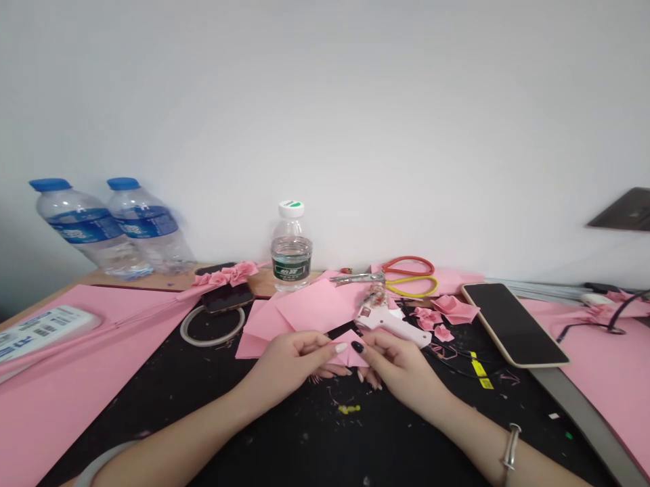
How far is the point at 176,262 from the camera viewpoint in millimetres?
463

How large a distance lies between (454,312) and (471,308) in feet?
0.09

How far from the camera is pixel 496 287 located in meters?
0.37

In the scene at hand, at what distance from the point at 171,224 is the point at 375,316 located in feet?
1.27

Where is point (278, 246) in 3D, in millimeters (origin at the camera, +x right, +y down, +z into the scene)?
(-69, 6, 323)

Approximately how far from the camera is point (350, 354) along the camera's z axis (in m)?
0.25

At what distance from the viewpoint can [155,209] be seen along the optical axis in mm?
345

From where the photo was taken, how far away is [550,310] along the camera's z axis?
14.30 inches

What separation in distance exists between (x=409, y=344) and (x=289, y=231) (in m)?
0.24

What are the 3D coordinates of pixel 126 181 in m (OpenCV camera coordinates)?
(-0.271, -0.113, 0.310)

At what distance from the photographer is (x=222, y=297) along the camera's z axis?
402 millimetres

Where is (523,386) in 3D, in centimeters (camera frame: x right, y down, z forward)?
(26.3, 25.2, 26.7)

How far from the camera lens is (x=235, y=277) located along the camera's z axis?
378 millimetres

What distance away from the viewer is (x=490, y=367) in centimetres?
28.6

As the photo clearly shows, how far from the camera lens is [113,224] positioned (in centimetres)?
33.6

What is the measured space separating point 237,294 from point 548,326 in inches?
20.95
